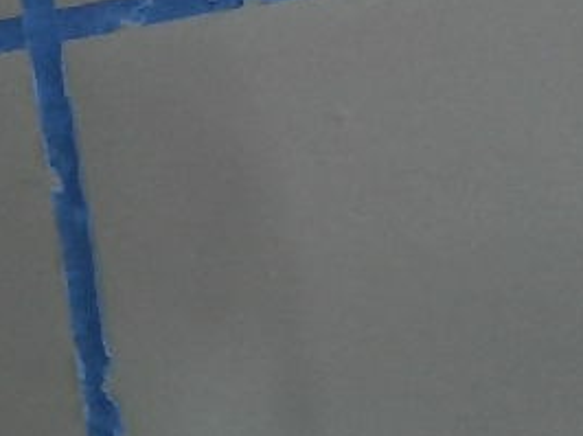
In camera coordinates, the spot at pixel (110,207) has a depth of 0.286 m.
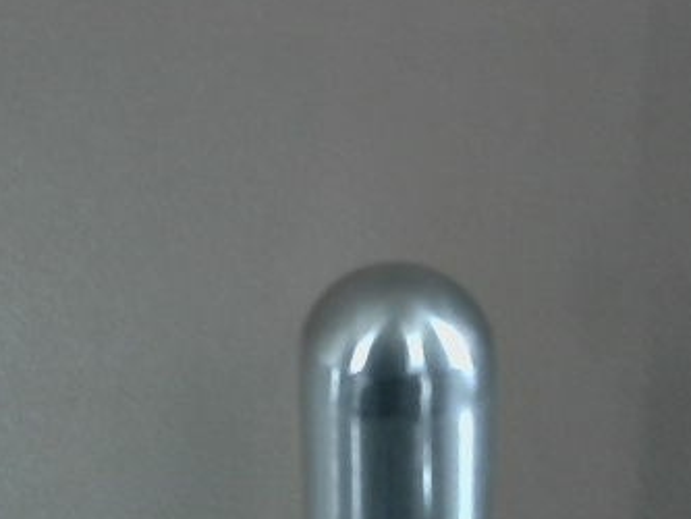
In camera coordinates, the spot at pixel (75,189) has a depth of 0.197 m.
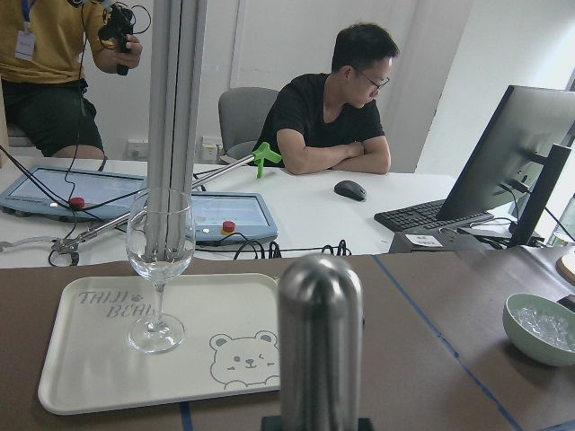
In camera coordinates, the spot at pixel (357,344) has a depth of 0.102 m.
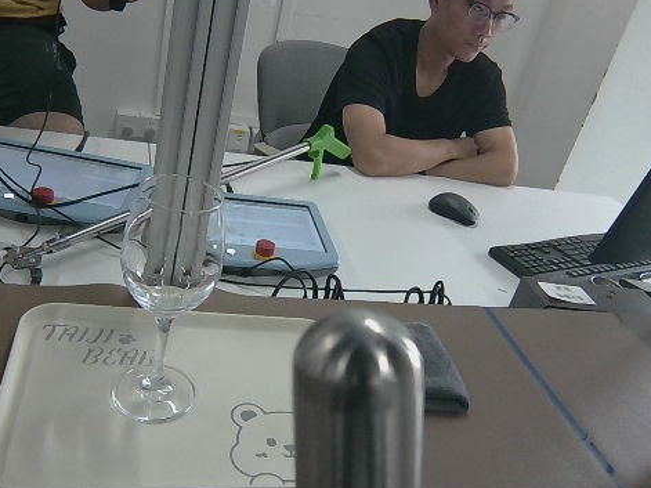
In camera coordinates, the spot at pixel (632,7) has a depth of 2.133 m.
